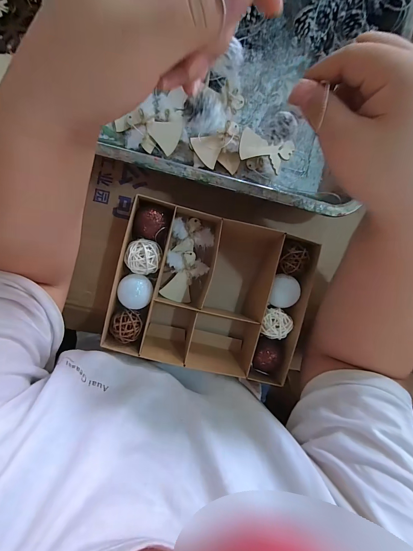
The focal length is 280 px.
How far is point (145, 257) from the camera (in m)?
0.287
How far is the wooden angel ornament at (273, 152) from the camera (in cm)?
30.7
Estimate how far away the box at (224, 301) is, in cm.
31.0
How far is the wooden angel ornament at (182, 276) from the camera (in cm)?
32.0
